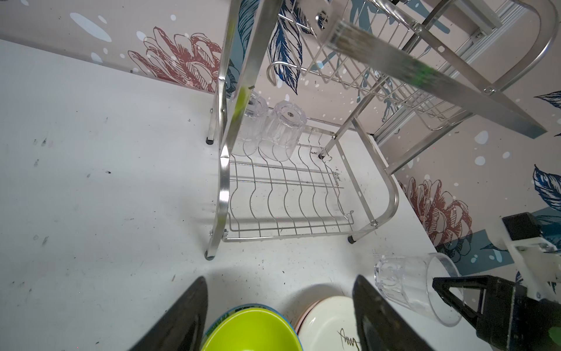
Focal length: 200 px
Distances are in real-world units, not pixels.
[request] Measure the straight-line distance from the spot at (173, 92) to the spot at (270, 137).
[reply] About 279 millimeters.
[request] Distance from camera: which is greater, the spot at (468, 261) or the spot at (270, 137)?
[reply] The spot at (468, 261).
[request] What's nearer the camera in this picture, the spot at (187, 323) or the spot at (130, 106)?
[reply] The spot at (187, 323).
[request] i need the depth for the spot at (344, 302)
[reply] About 326 millimeters.
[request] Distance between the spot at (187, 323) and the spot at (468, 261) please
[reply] About 773 millimeters.
